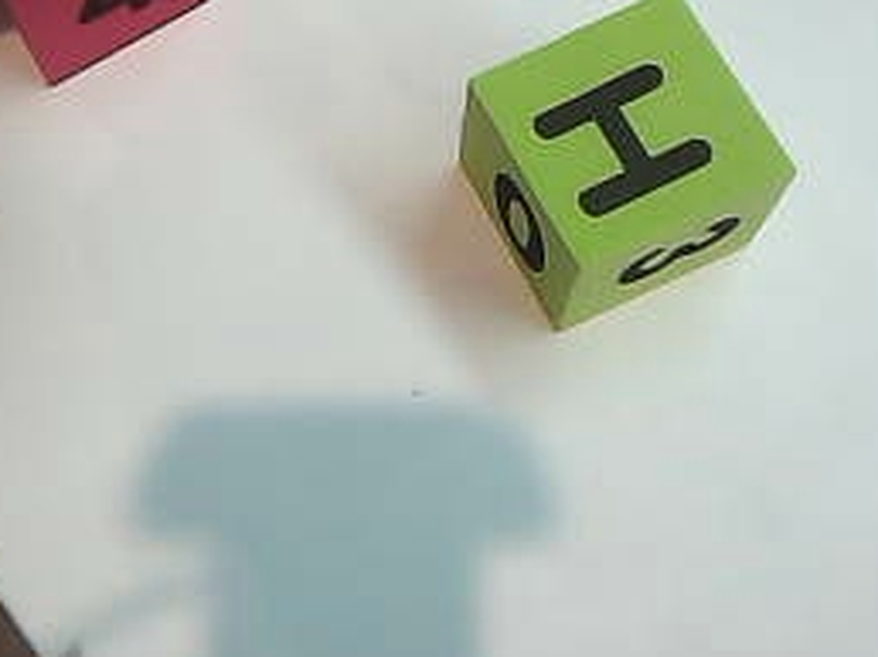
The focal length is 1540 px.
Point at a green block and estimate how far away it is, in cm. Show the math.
Position in the image: (624, 161)
Endpoints: (499, 225), (737, 86)
Size in the image = sqrt((737 - 499)^2 + (225 - 86)^2) = 276 px
True size ≈ 6.3 cm
Distance from the camera = focal length * true size / size in the image = 1540 * 6.3 / 276 = 35.2 cm
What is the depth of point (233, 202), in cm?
38.8
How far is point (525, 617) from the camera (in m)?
0.344
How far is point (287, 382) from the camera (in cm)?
36.9
